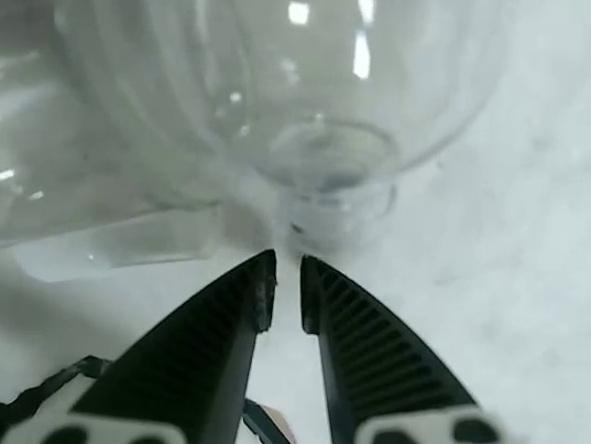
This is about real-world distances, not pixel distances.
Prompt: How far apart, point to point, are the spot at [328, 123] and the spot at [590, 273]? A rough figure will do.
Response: roughly 67 mm

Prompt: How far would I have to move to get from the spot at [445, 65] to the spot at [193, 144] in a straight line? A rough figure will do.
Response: roughly 54 mm

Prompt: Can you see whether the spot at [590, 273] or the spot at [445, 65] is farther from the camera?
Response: the spot at [590, 273]

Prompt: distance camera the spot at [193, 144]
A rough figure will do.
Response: roughly 108 mm

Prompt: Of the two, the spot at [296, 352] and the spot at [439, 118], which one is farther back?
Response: the spot at [296, 352]

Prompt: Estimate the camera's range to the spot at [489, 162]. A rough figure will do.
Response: roughly 95 mm

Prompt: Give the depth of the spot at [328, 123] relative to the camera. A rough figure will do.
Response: roughly 96 mm

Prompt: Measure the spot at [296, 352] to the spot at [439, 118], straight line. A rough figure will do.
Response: roughly 93 mm

